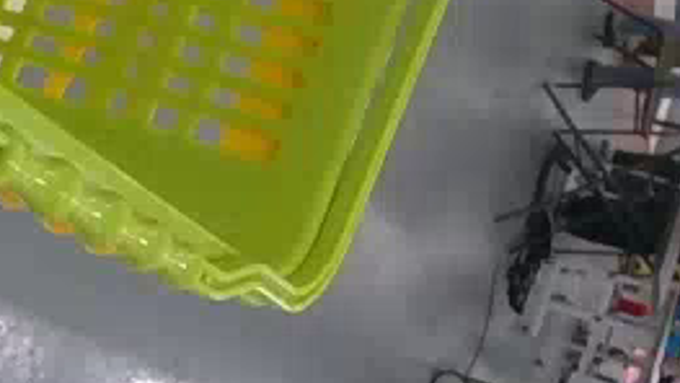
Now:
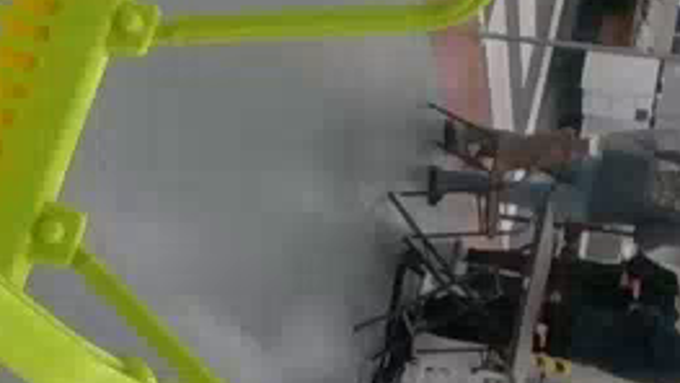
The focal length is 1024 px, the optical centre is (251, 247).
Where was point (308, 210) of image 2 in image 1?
[463, 94]
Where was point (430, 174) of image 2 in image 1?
[586, 68]
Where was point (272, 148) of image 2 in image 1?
hidden
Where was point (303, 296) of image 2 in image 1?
[449, 182]
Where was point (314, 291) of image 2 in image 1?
[460, 177]
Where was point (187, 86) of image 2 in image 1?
out of view
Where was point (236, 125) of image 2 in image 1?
out of view
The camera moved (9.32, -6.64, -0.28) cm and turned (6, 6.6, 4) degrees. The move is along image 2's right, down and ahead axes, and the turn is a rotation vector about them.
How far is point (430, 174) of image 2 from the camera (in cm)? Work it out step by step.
In image 1: (586, 68)
Lens distortion: small
With the camera's turn undone = (586, 68) rotated by (-6, -6.6, -4) degrees = (447, 163)
Parallax in x = 447 - 430 = 17 px
Pixels from centre = 447 - 251 = 196 px
Depth = (focal length * move right - pixels from centre * move ahead) / parallax = (1024 * 9.32 - 196 * (-0.28)) / 17 = (9543.68 - (-54.88)) / 17 = 9598.56 / 17 = 564.6 cm
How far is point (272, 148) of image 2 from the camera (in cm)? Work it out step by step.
In image 1: hidden, so can't triangulate
Depth: about 331.1 cm
